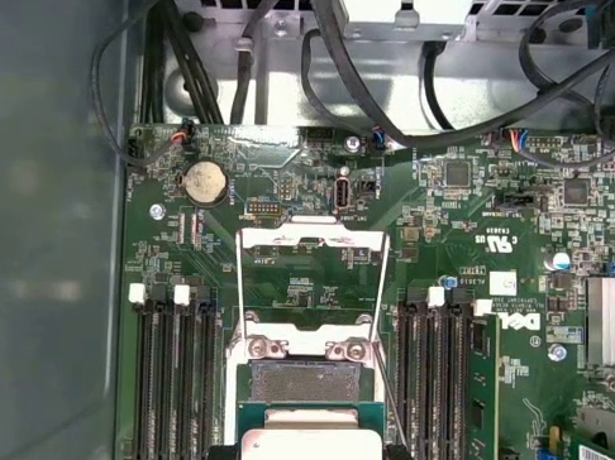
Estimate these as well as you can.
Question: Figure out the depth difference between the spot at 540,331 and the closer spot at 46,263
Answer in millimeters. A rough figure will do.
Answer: 73 mm

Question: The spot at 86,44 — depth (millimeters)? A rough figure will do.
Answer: 205 mm

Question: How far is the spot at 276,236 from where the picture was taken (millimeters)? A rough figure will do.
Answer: 242 mm

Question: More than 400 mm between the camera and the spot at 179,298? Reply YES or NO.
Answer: NO

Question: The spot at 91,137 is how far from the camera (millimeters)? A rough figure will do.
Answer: 211 mm

